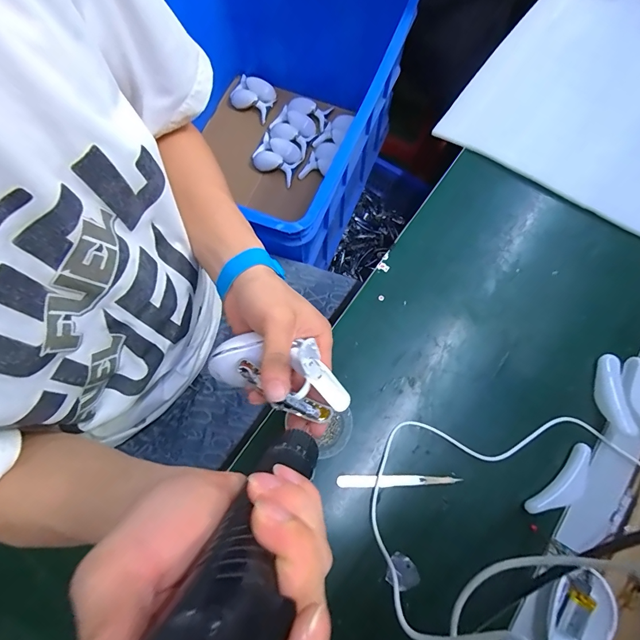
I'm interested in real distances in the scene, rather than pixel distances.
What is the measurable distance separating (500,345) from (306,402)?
26.6 centimetres

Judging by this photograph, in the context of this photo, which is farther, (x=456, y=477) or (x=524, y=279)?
(x=524, y=279)

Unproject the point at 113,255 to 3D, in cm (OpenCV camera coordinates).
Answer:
(-14.9, -4.6, 27.0)

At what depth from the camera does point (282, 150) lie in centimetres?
92.7

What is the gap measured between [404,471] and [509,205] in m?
0.351

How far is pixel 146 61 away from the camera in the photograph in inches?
12.30

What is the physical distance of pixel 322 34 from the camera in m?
0.848

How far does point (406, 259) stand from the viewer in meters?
0.467

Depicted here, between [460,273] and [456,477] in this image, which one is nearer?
[456,477]

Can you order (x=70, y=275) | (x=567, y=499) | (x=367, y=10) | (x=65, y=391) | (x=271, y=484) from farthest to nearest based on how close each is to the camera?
1. (x=367, y=10)
2. (x=567, y=499)
3. (x=65, y=391)
4. (x=70, y=275)
5. (x=271, y=484)

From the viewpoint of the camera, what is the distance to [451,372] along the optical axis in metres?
0.427

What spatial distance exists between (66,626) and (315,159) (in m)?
1.317

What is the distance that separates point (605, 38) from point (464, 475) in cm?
67.8

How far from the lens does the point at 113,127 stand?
0.849ft

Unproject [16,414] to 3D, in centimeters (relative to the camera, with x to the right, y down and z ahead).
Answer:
(-21.0, 6.5, 25.8)

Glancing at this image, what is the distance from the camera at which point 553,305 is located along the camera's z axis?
0.448m

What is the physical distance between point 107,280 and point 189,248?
10.9 centimetres

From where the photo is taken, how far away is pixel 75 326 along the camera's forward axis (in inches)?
10.88

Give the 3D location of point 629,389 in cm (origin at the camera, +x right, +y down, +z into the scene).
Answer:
(32.4, 7.3, 39.2)

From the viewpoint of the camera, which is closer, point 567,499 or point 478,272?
point 567,499

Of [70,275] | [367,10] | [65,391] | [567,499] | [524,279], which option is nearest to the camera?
[70,275]

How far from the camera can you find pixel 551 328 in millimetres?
441

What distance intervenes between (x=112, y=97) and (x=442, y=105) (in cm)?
99.1
